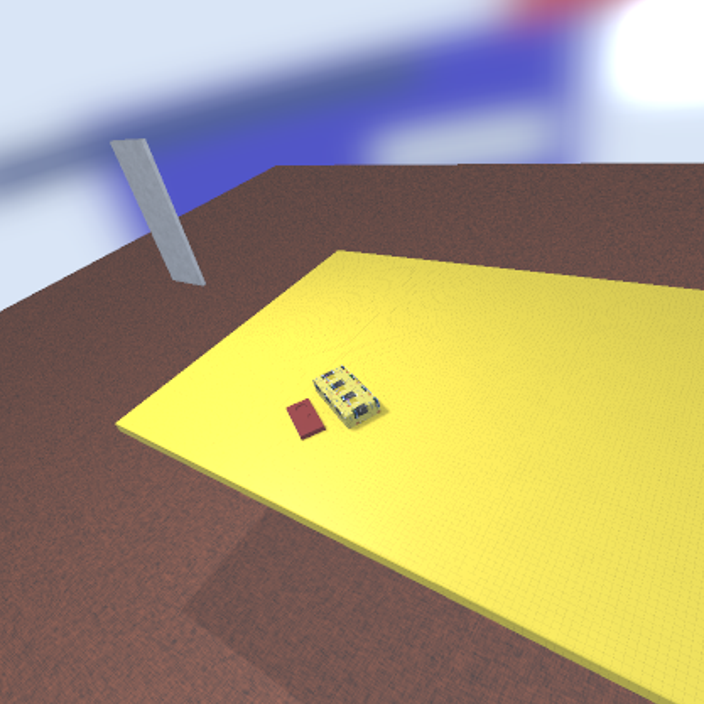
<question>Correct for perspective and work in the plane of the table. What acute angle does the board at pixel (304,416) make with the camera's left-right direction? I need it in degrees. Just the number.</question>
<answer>67</answer>
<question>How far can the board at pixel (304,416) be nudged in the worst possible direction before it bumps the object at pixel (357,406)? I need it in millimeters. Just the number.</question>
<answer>28</answer>
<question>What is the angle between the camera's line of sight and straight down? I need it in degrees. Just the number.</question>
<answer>55</answer>
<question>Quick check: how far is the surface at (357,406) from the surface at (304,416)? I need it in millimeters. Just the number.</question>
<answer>129</answer>
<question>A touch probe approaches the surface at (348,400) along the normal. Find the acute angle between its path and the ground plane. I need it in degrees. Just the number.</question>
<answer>90</answer>
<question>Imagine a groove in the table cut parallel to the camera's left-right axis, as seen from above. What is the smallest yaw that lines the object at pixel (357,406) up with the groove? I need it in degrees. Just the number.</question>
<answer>61</answer>
